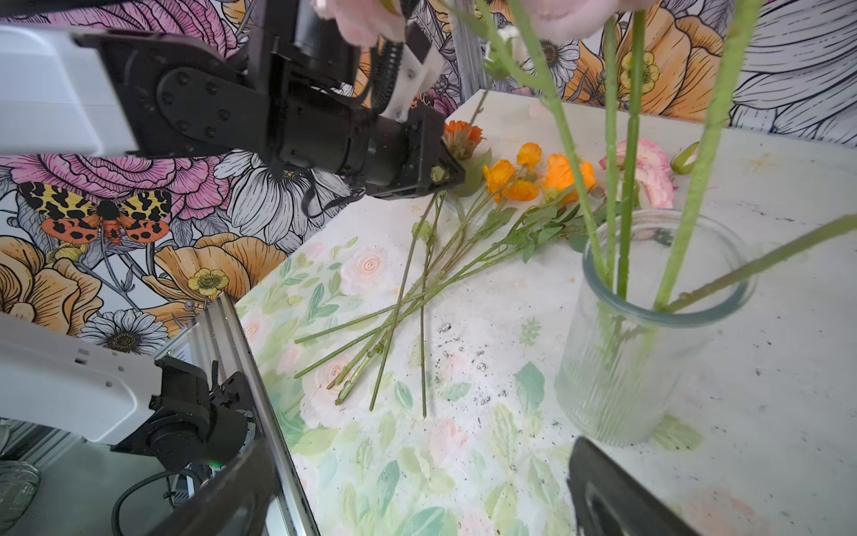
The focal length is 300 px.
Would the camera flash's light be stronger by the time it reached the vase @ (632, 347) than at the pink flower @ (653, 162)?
yes
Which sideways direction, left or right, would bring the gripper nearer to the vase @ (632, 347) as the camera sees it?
right
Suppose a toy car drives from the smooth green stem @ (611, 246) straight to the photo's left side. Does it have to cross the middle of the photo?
yes
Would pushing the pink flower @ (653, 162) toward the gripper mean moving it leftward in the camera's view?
yes
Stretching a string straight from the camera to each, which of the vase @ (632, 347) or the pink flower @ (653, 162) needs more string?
the pink flower
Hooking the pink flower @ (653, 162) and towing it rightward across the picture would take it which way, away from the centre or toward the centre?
away from the centre
